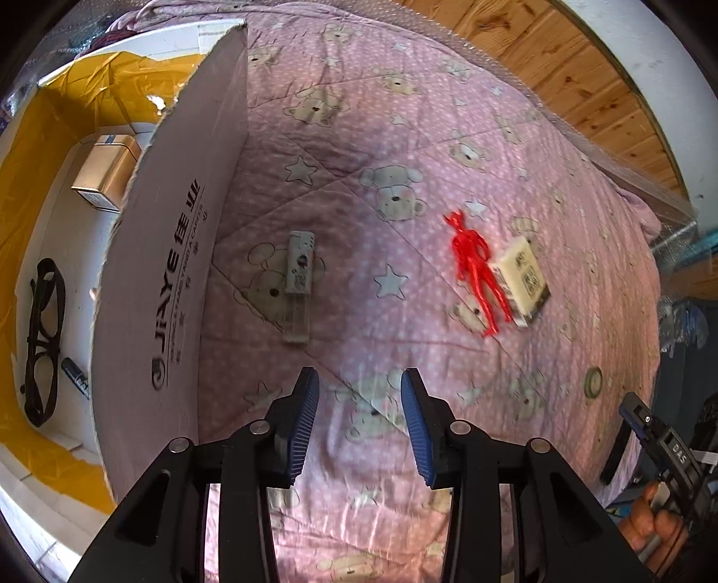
What is the distance between the camera and the spot at column 263, row 111? Answer: Depth: 20.4 centimeters.
What distance separates the spot at column 365, row 144 from the camera? Answer: Maybe 22.8 centimeters.
Could you tell me how far apart the spot at column 471, row 267 and the spot at column 368, row 78 really are? Answer: Looks like 25.0 centimeters.
Work out whether the spot at column 453, row 381 or the spot at column 215, row 184 is the more distant one. Answer: My answer is the spot at column 453, row 381.
Estimate how far from the lens the spot at column 138, row 260 is. Answer: 7.7 centimeters or so.
Would the spot at column 471, row 267 be more than 54 centimeters from the camera in this shot? Answer: No.
Give me the depth of the spot at column 368, row 78. Answer: The spot at column 368, row 78 sits about 24.4 centimeters away.
In three-dimensional space, how far apart are the spot at column 263, row 111 and the spot at column 138, row 260? Answer: My estimate is 21.0 centimeters.
